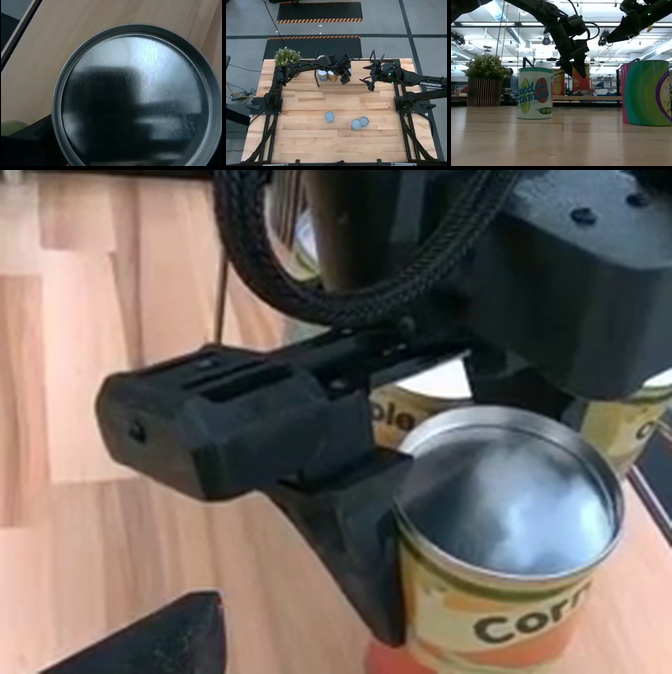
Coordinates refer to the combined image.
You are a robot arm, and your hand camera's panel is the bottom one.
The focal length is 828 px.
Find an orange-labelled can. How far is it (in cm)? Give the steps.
Position in the image: (495, 609)
Opposite edges: (398, 565), (584, 596)
Apparent size = √((584 - 398)² + (596 - 565)²) = 189 px
Actual size ≈ 5.6 cm
Depth = focal length · actual size / apparent size = 828 · 5.6 / 189 = 24.5 cm
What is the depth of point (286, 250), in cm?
36.4
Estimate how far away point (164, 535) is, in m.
0.392
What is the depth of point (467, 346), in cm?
22.8
